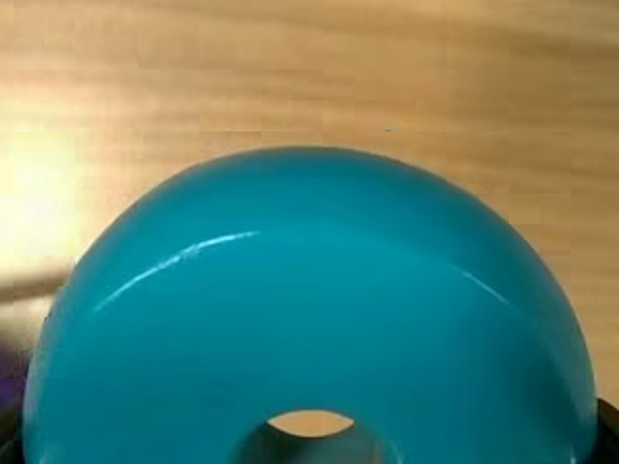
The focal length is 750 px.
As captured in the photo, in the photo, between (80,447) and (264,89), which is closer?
(80,447)

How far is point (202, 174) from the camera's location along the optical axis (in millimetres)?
79

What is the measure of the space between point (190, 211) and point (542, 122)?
0.180 meters

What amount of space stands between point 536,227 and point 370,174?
0.174 metres

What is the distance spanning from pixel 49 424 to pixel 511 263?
0.048m

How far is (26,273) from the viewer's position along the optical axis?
24.6cm

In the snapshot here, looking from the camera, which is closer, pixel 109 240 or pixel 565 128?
pixel 109 240

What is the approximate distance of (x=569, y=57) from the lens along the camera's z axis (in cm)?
22.4

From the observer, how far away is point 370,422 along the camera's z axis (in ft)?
0.249

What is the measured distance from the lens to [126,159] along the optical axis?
23.6cm

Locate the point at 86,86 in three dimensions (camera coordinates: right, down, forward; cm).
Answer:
(-7.0, -4.6, 23.1)

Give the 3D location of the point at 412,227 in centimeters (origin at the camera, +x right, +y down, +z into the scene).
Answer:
(1.0, -0.1, 7.1)

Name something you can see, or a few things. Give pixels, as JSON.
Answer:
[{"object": "light blue ring", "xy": [306, 202]}]

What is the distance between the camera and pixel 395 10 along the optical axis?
0.222 metres

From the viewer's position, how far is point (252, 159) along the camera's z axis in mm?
79

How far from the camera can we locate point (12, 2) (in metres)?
0.225

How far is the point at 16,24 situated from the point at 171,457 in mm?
189

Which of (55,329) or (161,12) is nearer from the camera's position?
(55,329)
